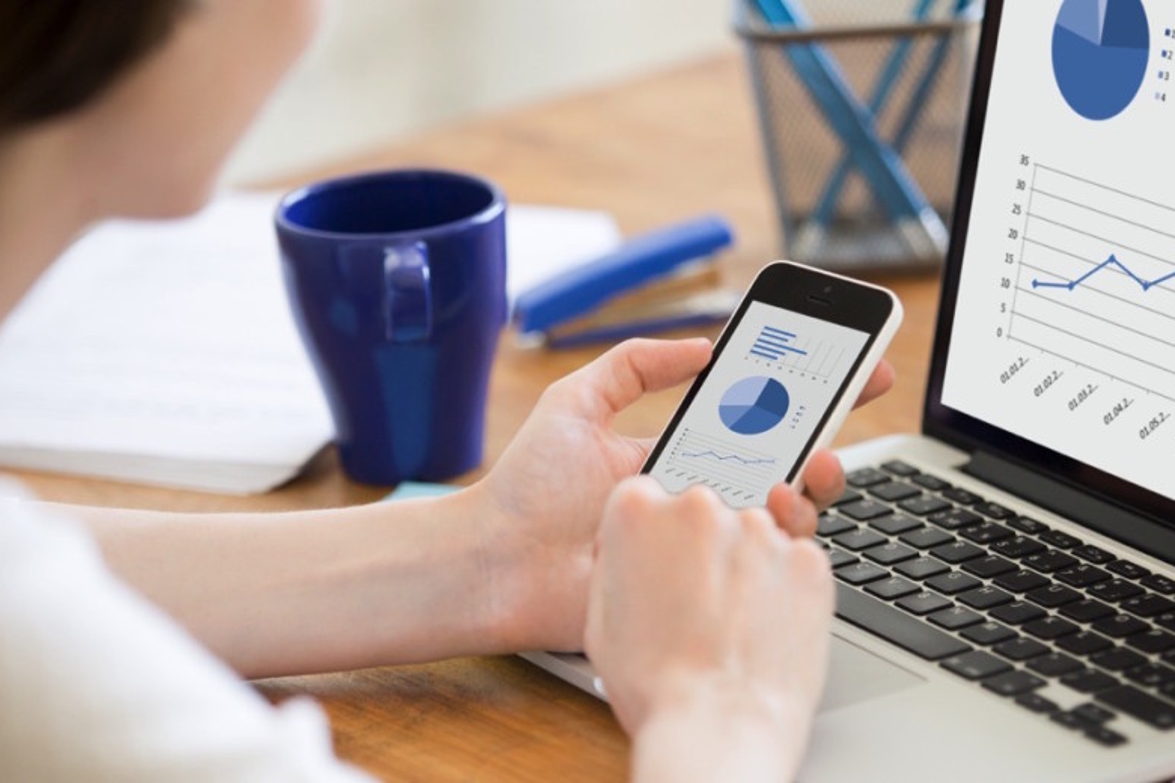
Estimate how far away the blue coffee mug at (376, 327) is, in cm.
143.6
